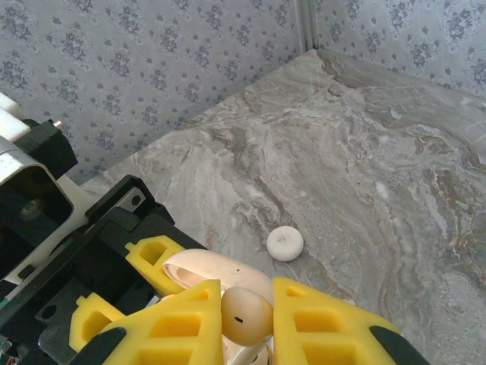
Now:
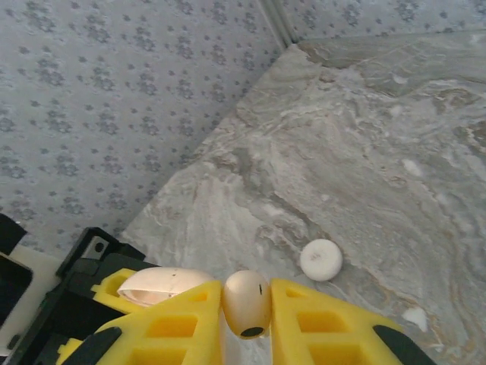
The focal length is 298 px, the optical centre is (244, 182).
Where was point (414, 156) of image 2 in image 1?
[386, 181]
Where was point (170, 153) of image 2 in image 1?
[170, 111]
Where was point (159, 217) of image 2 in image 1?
[144, 168]
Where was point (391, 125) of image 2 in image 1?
[376, 150]
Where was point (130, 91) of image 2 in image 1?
[151, 41]
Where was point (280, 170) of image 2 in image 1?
[270, 159]
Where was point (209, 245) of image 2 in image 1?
[187, 205]
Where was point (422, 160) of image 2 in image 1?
[391, 187]
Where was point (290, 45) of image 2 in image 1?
[310, 49]
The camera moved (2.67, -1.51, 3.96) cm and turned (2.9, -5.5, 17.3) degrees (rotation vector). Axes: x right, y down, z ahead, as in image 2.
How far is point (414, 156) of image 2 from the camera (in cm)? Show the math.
Match in image 1: (386, 181)
Lens distortion: small
With the camera's turn undone = (386, 181) rotated by (-2.9, 5.5, -17.3) degrees = (417, 147)
Parallax in y = 147 - 156 = -9 px, too small to triangulate
Estimated depth ~ 37.7 cm
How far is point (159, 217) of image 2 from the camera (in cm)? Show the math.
Match in image 1: (144, 168)
Lens distortion: small
With the camera's turn undone = (144, 168) rotated by (-2.9, 5.5, -17.3) degrees = (177, 208)
Parallax in x = 177 - 159 = 18 px
Pixels from centre = 177 - 244 = -67 px
Depth = (focal length * move right - pixels from centre * move ahead) / parallax = (298 * 2.67 - (-67) * 3.96) / 18 = (795.66 - (-265.32)) / 18 = 1060.98 / 18 = 58.9 cm
